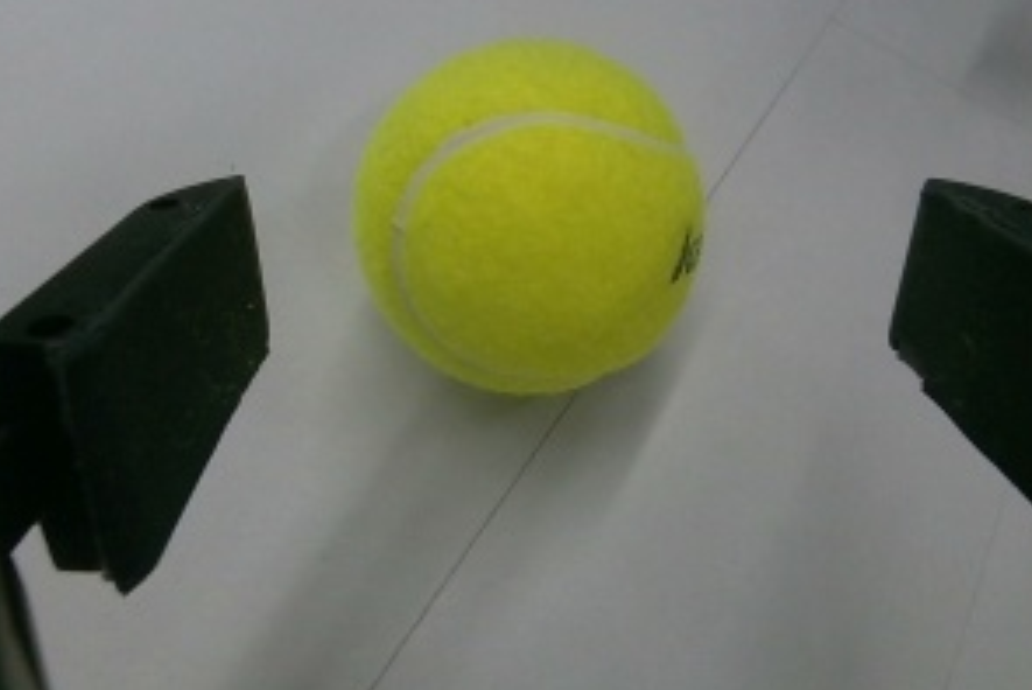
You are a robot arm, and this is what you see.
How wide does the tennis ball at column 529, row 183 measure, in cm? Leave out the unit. 5.9
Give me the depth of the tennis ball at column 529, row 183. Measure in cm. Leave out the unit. 11.7
